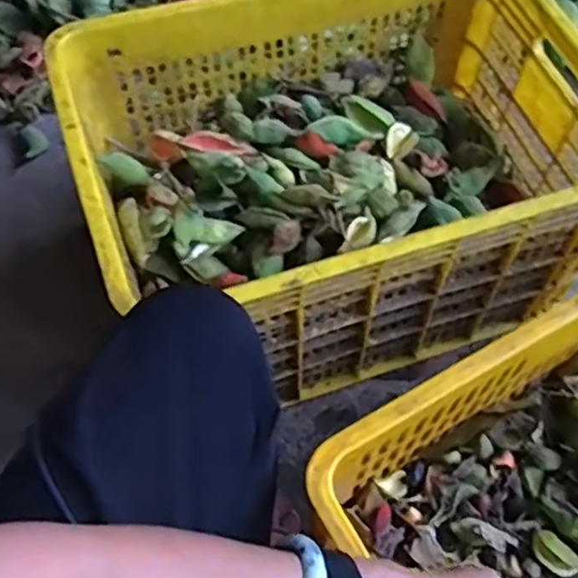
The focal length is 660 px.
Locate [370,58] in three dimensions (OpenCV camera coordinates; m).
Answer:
(0.116, -0.324, 0.952)

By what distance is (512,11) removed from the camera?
0.880 meters

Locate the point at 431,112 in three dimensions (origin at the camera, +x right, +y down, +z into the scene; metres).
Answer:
(0.198, -0.244, 0.930)

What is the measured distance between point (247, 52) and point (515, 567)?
69.1 centimetres

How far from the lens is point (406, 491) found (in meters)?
0.690

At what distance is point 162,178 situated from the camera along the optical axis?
0.788 meters

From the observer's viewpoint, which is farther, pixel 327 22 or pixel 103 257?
pixel 327 22

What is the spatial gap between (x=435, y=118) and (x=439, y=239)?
316mm

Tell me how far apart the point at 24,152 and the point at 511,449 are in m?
0.865

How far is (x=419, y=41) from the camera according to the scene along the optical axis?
0.939 metres

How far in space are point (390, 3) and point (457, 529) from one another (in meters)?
0.666

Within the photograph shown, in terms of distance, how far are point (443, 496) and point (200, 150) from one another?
0.477 meters

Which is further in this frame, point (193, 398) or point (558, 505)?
point (558, 505)

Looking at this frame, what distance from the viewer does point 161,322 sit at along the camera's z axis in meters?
0.463

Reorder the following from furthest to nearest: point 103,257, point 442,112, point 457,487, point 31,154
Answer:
point 31,154, point 442,112, point 457,487, point 103,257

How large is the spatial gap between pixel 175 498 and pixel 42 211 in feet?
2.433

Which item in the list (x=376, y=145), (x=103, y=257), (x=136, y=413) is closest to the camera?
(x=136, y=413)

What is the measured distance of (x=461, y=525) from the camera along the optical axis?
659mm

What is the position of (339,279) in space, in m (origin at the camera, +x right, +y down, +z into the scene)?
(0.049, -0.009, 0.638)

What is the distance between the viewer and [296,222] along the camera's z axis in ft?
2.450

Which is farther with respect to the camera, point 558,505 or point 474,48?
point 474,48

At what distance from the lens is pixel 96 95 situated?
0.839m

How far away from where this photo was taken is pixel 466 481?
69.4cm
